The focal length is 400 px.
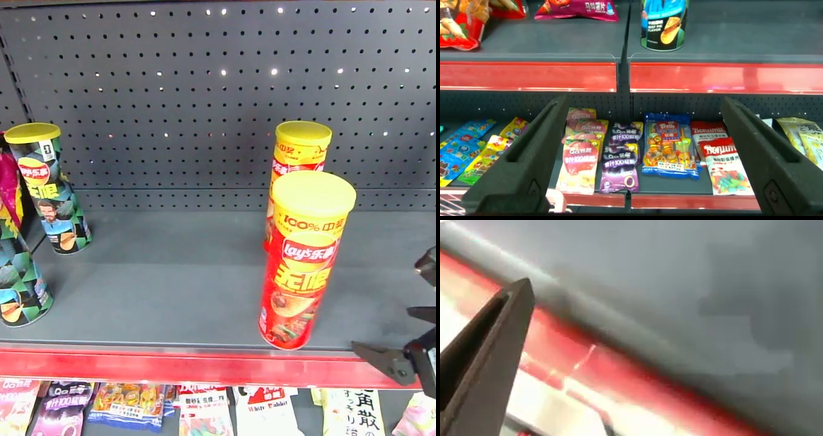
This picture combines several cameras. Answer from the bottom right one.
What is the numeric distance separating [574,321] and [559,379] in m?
0.021

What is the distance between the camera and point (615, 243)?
5.80 inches

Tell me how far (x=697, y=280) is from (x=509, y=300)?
0.066 meters

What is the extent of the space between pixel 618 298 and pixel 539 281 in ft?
0.096

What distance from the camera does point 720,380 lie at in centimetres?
13.8

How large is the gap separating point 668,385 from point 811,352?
51mm

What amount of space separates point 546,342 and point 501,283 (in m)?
0.027

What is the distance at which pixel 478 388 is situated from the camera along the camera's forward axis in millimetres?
91

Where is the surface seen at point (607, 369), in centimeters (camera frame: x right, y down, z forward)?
(-0.8, 1.4, 14.1)

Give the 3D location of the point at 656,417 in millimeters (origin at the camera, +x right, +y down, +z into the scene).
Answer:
(9, 30, 137)

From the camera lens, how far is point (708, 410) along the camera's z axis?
5.35 inches

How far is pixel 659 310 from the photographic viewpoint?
0.466 ft

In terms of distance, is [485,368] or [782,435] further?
[782,435]

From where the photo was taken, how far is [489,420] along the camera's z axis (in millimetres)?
97

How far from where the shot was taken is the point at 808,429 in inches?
5.26

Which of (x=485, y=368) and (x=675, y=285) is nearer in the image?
(x=485, y=368)

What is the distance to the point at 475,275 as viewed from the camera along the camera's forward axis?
147 millimetres

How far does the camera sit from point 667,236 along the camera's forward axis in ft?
0.481

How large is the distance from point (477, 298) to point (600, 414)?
60mm

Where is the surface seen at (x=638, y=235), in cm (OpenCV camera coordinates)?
(0.3, -3.4, 14.7)
